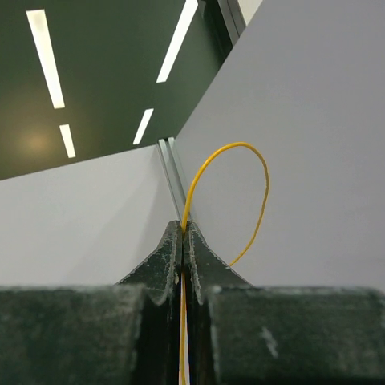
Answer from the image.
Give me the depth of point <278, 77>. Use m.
Depth: 0.278 m.
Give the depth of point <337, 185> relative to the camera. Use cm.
24.6 cm or so.
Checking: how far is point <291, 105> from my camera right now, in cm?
Around 27.1 cm.
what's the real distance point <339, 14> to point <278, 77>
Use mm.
It comes to 79 mm.
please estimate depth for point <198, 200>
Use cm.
Maybe 59.6 cm.
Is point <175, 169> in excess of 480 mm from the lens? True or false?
true
